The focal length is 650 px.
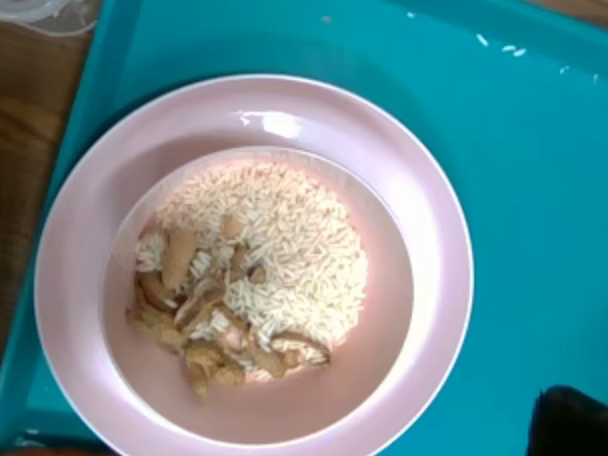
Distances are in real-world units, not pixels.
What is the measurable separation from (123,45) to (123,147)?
0.143 feet

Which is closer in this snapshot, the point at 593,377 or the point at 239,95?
the point at 239,95

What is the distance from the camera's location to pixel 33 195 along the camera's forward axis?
0.273 meters

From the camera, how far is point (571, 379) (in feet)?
1.117

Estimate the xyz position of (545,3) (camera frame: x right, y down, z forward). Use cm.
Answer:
(10.5, -10.0, 29.4)

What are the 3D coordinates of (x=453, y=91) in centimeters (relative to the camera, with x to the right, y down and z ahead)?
(6.5, -6.1, 29.4)

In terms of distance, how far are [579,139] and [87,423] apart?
25.4 cm

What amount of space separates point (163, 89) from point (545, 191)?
7.10 inches

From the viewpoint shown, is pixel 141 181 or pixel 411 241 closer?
pixel 141 181

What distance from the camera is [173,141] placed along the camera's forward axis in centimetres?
26.1

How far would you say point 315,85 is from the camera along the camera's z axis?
26.1 cm

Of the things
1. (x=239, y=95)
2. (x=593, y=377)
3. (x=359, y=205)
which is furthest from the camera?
(x=593, y=377)

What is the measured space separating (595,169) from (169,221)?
0.646 feet

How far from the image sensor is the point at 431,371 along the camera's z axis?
30.4 cm

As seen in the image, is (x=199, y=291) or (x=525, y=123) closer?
(x=199, y=291)

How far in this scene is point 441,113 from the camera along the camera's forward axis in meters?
0.296

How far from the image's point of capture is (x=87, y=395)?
28.0 cm

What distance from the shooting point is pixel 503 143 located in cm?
30.5

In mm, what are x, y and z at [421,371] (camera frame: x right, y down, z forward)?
(51, 64, 305)

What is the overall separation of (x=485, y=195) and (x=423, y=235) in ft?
0.131

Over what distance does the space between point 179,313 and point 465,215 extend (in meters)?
0.138

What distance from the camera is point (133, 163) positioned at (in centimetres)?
25.9

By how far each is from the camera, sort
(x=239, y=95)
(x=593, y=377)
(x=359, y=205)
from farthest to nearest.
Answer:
1. (x=593, y=377)
2. (x=359, y=205)
3. (x=239, y=95)
